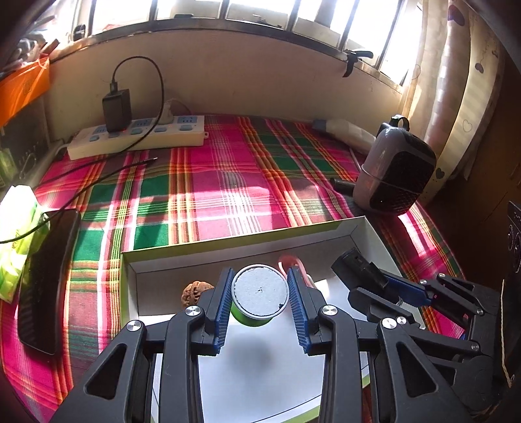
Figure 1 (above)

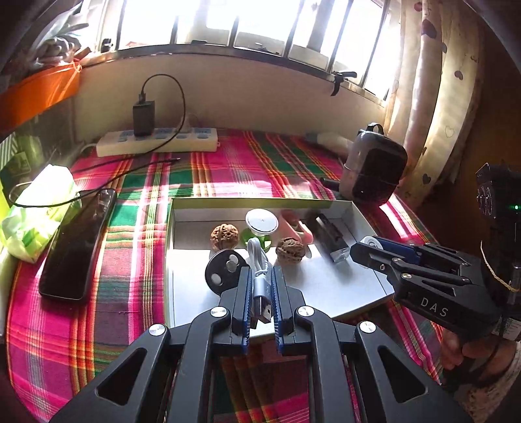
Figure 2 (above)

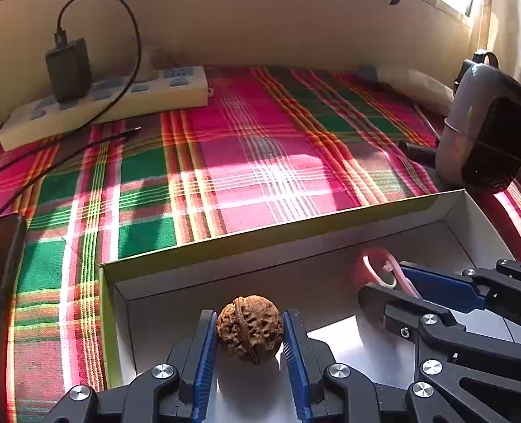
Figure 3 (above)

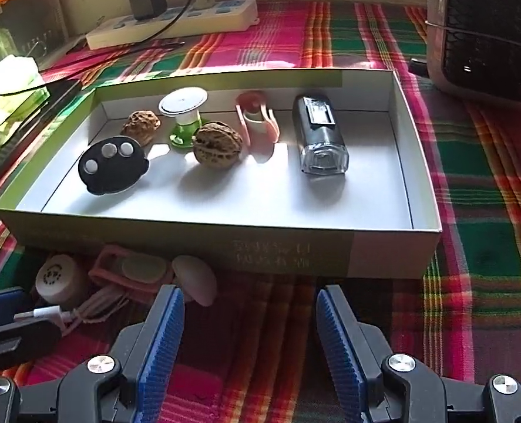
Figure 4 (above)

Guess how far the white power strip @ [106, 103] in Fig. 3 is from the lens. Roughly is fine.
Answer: Close to 0.24 metres.
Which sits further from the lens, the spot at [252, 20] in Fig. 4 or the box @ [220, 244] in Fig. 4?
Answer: the spot at [252, 20] in Fig. 4
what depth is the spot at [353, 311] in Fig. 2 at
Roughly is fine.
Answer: The spot at [353, 311] in Fig. 2 sits about 0.15 metres away.
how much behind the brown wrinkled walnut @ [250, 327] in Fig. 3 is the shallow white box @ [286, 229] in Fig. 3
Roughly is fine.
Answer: My estimate is 0.03 metres.
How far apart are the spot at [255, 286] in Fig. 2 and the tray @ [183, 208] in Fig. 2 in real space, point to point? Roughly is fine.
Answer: Roughly 0.14 metres.
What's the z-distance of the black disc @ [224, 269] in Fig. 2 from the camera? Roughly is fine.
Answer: Depth: 0.16 metres.
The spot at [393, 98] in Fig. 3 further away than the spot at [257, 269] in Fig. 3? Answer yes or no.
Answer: yes
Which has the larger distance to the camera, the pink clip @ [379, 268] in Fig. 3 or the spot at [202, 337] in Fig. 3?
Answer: the pink clip @ [379, 268] in Fig. 3
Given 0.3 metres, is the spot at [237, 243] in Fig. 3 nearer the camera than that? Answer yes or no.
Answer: yes
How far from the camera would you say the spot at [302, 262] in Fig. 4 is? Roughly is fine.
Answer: Depth: 0.16 metres.
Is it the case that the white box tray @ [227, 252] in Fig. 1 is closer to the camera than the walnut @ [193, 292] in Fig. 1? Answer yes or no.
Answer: no
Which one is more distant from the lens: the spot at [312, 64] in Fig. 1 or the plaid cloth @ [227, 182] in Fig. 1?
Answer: My answer is the spot at [312, 64] in Fig. 1.
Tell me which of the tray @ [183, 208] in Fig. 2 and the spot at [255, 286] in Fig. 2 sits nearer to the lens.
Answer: The nearer one is the spot at [255, 286] in Fig. 2.
